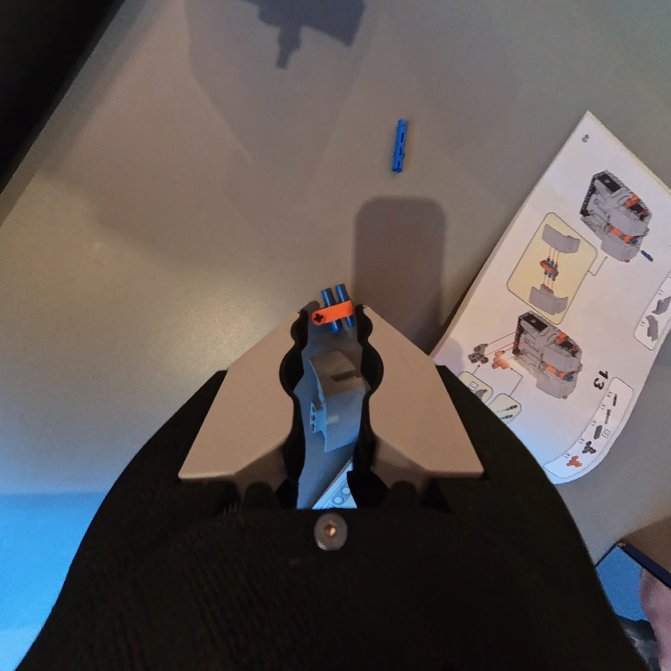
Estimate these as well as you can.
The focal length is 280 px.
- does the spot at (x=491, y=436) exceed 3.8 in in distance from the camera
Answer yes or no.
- No.
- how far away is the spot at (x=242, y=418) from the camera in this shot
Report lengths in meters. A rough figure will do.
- ~0.08 m.
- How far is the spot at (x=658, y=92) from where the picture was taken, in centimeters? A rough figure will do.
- ~16 cm.
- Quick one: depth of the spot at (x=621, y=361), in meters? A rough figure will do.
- ~0.17 m.
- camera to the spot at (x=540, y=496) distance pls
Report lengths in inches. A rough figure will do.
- ~2 in.
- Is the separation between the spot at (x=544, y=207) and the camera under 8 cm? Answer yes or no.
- No.
